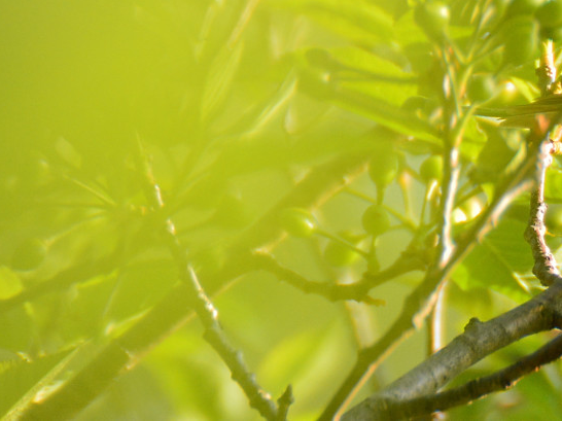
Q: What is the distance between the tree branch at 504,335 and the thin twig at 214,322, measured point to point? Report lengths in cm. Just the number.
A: 9.6
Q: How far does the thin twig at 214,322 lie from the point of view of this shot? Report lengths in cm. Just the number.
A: 36.4
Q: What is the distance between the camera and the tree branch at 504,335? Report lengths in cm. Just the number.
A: 35.7
